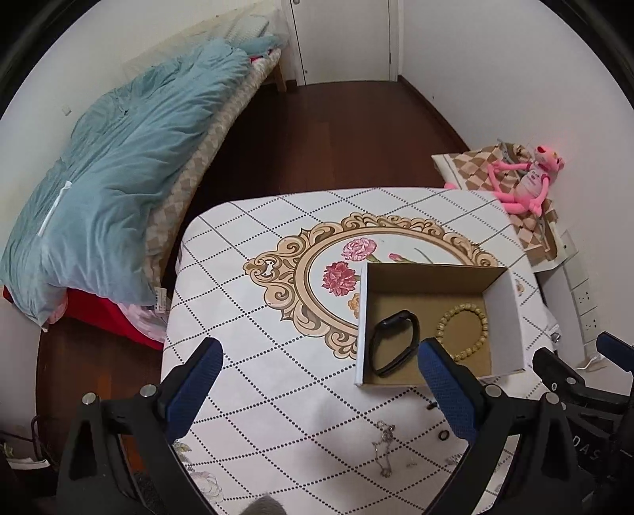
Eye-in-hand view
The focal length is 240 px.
1. Compute the depth of the spot at (x=370, y=238) in camera coordinates. Measure in cm. Roughly is fine.
34
2. From the spot at (x=426, y=106), how far is the spot at (x=110, y=278) in cm? Roughly is fine.
194
3. In terms of depth, which comes first from the camera: the spot at (x=485, y=248) or the spot at (x=395, y=173)?
spot at (x=485, y=248)
4. What's the depth of the spot at (x=426, y=106) in this frame in cm? Roughly is fine.
134
5. In this image, which is closer: the spot at (x=332, y=430) or the spot at (x=163, y=332)?
spot at (x=332, y=430)
6. What is the distance between the spot at (x=163, y=332) and the spot at (x=332, y=430), measured point to point in cm? Roughly is fine.
40
